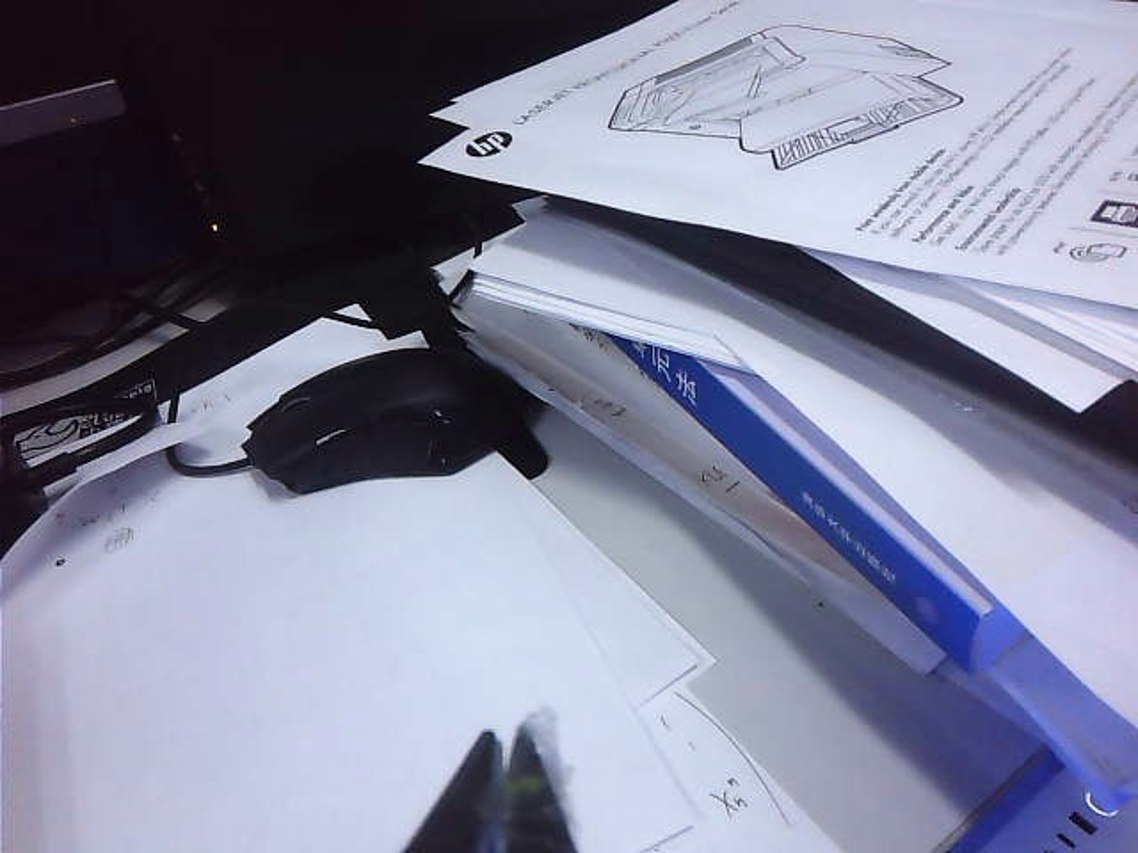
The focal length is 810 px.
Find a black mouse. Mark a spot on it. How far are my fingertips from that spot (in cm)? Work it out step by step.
Where the fingertips would meet: at (503, 738), depth ≈ 9.6 cm
Black mouse: at (400, 413), depth ≈ 33.7 cm
Ahead = object depth - fingertip depth = 33.7 - 9.6 = 24.1 cm
Right of the fingertips ≈ -6.6 cm
Down from the fingertips ≈ -4.2 cm
Straight-line distance = √(ahead² + right² + down²) = √(24.1² + (-6.6)² + (-4.2)²) = 25.3 cm
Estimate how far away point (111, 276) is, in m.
0.553
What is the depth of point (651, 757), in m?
0.225
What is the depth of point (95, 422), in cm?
41.6
